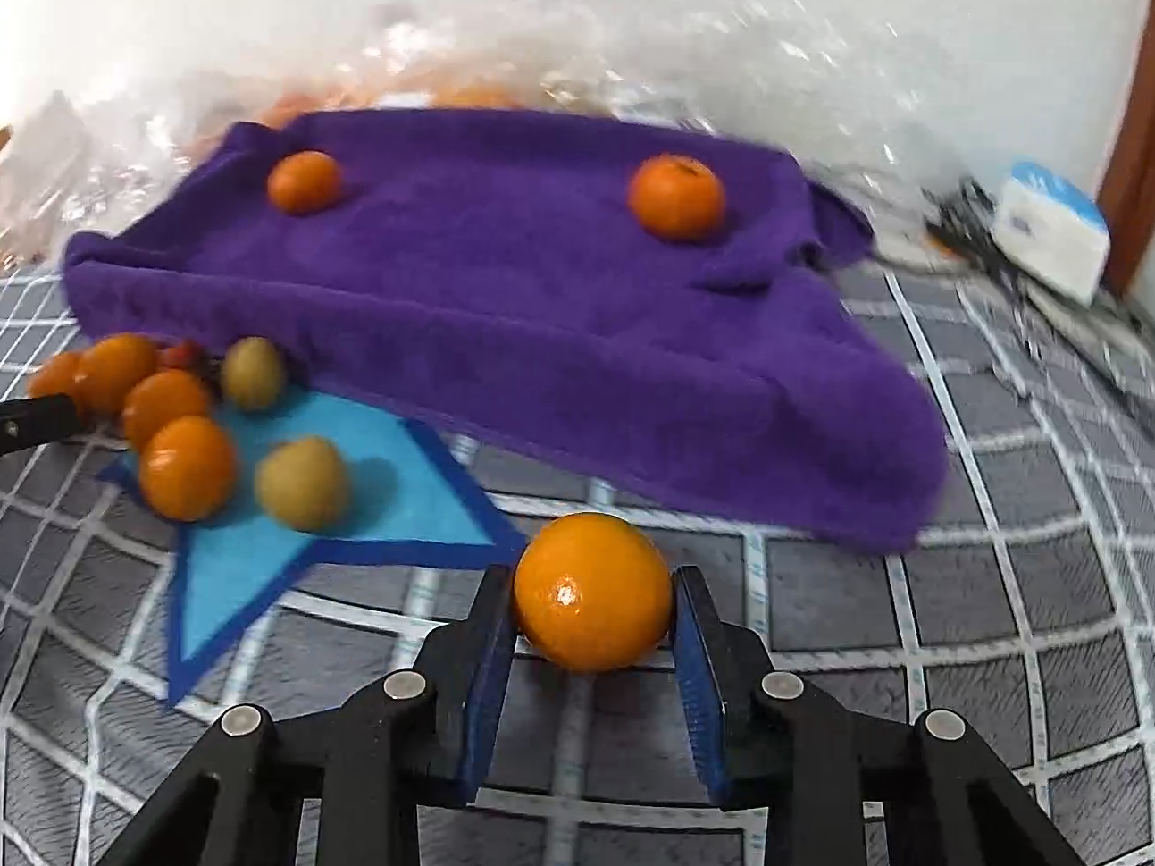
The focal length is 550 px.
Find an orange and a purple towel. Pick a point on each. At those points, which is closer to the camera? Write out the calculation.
Orange: at (590, 584), depth ≈ 10.1 cm
Purple towel: at (485, 286), depth ≈ 21.0 cm
Compare the depths: 10.1 < 21.0
Answer: orange
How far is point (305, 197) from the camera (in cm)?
24.8
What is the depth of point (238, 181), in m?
0.261
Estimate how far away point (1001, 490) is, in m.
0.150
